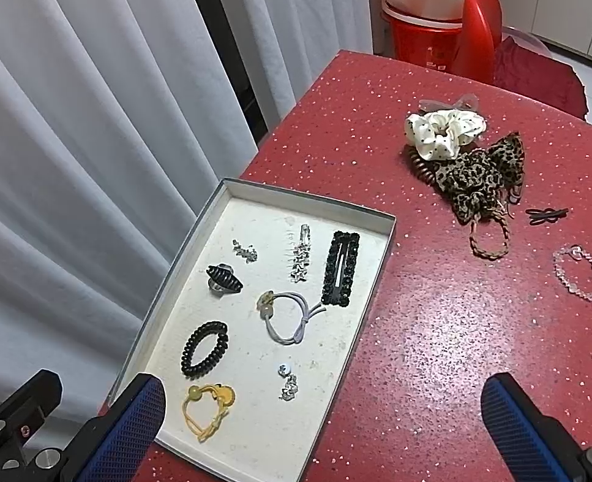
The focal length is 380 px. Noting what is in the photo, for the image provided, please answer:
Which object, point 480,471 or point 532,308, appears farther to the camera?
point 532,308

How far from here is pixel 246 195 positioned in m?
0.44

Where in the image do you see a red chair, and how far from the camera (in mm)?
(479, 30), 672 mm

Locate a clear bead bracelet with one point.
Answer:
(586, 278)

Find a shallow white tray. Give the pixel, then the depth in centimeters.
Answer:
(381, 244), 38.3 centimeters

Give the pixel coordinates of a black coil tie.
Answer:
(205,349)

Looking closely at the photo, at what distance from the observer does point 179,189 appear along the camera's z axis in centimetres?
61.0

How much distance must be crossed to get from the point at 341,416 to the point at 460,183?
0.27m

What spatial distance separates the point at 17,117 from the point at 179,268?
256 mm

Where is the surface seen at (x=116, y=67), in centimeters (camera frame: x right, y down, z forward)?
(-23.7, -23.0, 41.5)

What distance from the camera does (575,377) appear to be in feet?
0.89

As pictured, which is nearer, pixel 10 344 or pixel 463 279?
pixel 463 279

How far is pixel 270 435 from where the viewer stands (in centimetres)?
30.8

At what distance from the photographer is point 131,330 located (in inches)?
24.15

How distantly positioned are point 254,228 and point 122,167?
22.6 centimetres

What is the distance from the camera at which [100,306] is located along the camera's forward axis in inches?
20.81

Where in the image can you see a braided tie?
(490, 241)

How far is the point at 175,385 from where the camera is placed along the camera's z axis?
0.35 meters

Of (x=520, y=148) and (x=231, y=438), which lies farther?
(x=520, y=148)

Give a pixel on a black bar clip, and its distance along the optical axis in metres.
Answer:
[341, 267], 0.371 metres

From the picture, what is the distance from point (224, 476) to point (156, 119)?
46.9 cm

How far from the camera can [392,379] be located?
0.32 metres

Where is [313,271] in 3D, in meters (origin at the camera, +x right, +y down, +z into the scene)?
(0.017, 0.032, 0.382)
